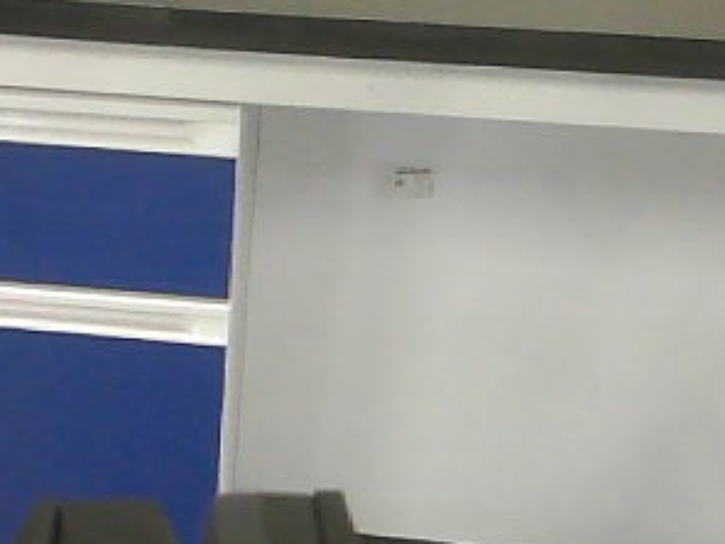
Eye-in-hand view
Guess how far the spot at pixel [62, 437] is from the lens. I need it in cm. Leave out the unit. 87.5
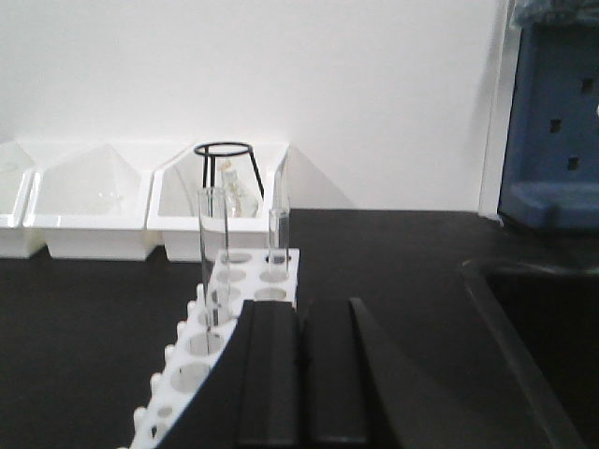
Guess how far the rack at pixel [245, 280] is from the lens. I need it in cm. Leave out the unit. 35.5
